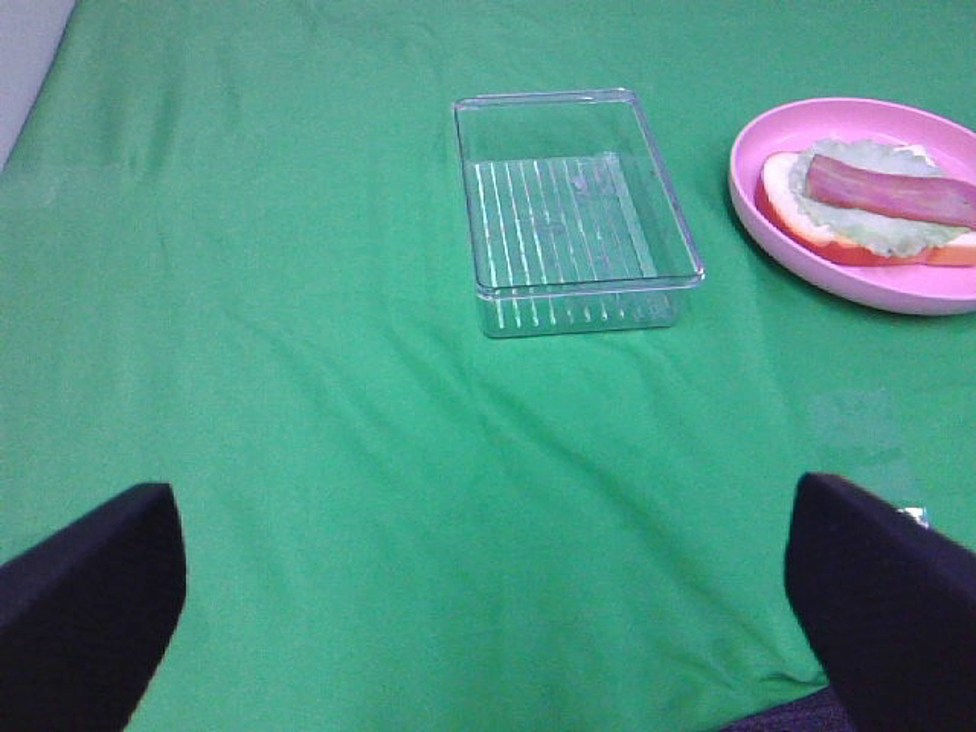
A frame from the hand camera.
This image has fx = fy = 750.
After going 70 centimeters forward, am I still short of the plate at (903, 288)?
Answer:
No
